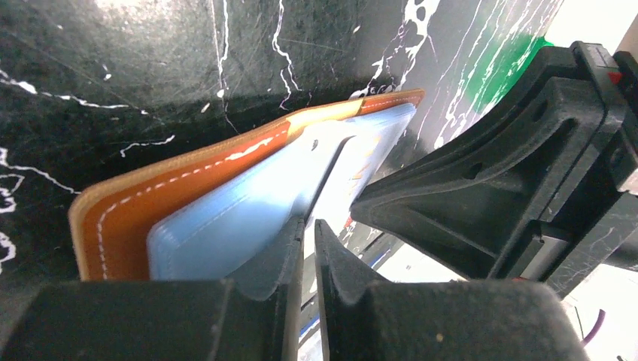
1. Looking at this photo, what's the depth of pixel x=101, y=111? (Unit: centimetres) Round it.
Pixel x=101, y=111 sits about 7 cm away.
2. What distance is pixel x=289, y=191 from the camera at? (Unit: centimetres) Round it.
Depth: 12 cm.
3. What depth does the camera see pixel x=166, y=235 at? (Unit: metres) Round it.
I'd estimate 0.07 m.
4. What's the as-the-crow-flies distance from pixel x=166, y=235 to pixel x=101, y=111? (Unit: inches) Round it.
Looks like 1 in.
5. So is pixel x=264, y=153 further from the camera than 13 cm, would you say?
no
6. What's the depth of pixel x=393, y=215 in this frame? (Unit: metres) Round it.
Maybe 0.18 m.
